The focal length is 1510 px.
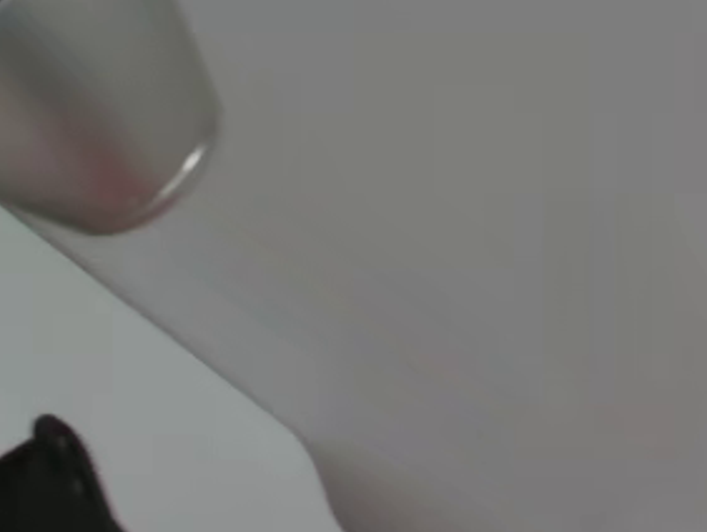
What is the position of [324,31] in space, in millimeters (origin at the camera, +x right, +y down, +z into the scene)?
(-10, -79, 507)

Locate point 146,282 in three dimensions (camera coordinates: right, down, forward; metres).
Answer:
(-0.085, 0.007, 0.624)

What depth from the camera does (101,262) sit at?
0.638 metres

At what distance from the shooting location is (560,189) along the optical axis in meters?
0.471

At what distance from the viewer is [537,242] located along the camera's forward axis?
1.590ft

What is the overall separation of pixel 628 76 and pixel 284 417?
0.226 meters

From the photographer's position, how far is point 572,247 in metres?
0.475

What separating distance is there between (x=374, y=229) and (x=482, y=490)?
10.1 cm

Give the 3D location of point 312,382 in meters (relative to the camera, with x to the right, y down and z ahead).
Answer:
(-0.016, 0.044, 0.583)

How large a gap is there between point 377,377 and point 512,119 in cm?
12.9

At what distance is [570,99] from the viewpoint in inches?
17.90

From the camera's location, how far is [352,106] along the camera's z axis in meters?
0.513

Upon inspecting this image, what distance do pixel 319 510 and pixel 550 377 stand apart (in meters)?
0.117

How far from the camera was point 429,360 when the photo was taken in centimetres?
53.7

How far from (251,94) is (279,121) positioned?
1.5 cm

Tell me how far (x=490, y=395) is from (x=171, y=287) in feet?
0.508

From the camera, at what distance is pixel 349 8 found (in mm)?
497

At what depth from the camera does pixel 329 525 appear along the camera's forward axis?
56.5cm
